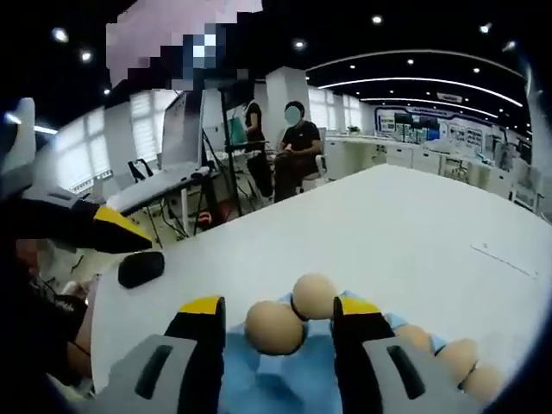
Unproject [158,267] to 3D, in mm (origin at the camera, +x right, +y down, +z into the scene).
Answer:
(-199, 89, 242)

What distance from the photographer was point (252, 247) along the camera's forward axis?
0.990 feet

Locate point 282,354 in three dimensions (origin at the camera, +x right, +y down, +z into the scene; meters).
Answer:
(0.002, 0.105, 0.106)

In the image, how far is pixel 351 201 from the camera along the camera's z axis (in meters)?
0.43

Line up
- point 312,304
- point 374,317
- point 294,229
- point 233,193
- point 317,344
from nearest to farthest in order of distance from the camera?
point 374,317 → point 317,344 → point 312,304 → point 294,229 → point 233,193

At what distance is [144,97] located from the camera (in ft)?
8.79

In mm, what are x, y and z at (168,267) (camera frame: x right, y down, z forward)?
(-189, 92, 260)

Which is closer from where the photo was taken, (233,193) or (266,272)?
(266,272)

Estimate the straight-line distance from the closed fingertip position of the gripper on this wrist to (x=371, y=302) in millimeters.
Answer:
111

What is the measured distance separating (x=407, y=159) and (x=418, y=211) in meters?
2.21

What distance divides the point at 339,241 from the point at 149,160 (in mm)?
4421

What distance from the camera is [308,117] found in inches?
156.89

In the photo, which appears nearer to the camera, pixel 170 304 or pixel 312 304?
pixel 312 304

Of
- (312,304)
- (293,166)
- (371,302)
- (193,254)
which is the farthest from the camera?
(293,166)

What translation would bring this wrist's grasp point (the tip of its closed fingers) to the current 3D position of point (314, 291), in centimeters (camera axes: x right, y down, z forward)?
(1.9, 1.0, 1.5)

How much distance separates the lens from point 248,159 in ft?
6.19

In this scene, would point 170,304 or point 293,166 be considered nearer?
point 170,304

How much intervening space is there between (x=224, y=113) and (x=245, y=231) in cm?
143.1

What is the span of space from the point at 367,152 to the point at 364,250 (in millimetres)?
3590

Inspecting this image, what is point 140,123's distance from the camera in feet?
9.34

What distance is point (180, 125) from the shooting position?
41.1 cm

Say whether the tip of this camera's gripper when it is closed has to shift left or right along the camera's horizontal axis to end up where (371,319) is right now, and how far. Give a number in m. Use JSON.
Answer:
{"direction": "right", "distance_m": 0.036}

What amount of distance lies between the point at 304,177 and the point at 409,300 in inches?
65.68

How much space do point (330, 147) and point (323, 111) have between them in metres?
3.37

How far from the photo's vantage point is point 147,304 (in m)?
0.18

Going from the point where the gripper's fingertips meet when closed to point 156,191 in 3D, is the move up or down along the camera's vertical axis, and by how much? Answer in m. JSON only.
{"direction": "up", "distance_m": 0.102}

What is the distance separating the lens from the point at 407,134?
4.06 meters
